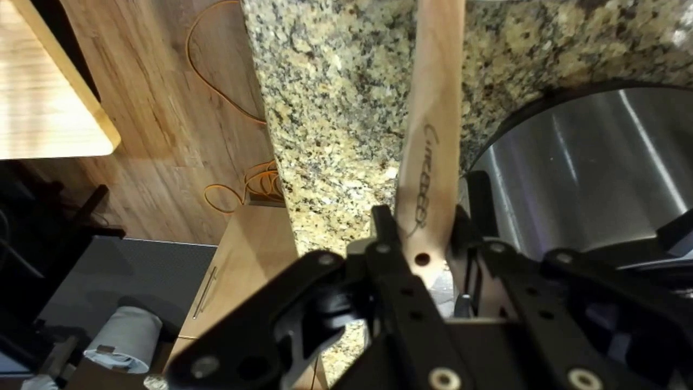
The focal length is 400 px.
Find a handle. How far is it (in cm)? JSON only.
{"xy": [436, 108], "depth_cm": 14.6}
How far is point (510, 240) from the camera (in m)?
0.274
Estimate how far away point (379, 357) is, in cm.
8.5
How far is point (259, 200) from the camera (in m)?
1.851
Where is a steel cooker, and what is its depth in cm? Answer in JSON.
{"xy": [590, 173], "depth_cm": 25.6}
